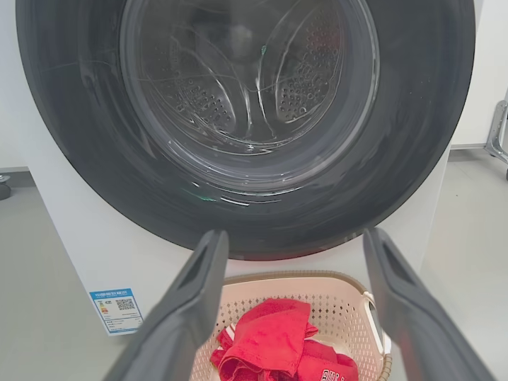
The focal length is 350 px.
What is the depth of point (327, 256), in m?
0.57
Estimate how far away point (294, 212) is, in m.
0.47
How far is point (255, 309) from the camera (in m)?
0.56
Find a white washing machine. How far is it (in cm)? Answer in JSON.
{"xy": [228, 65], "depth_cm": 45.0}
